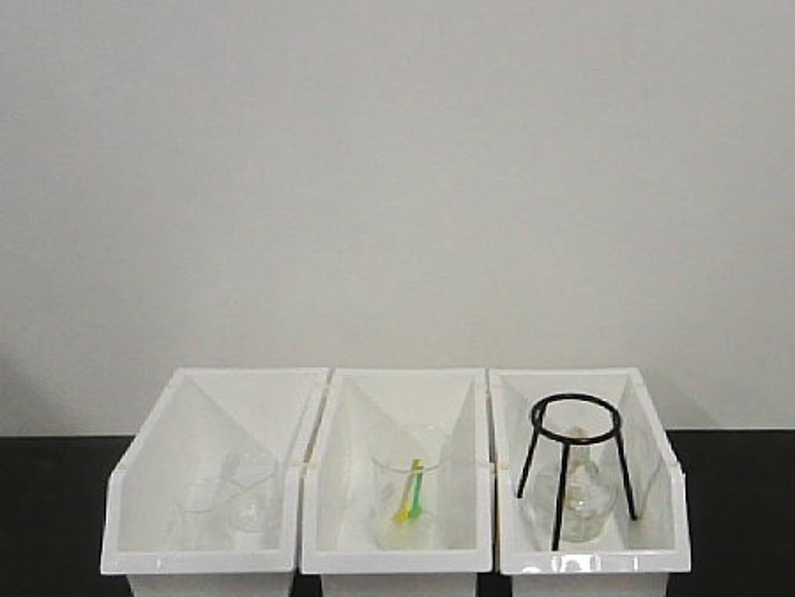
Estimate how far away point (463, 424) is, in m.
0.90
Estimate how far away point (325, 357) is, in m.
0.94
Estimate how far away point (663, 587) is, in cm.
73.6
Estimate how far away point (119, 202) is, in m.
0.88
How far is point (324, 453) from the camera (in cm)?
75.2
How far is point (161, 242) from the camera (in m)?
0.89
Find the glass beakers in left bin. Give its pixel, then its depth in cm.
(237, 502), 84.5 cm
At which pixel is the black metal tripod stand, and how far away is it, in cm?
(539, 410), 88.6 cm
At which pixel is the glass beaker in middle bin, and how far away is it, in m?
(408, 502), 0.825 m
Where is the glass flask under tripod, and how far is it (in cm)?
(573, 507), 81.3 cm
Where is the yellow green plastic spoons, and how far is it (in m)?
(412, 507), 0.821 m
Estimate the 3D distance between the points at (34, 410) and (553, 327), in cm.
58.5
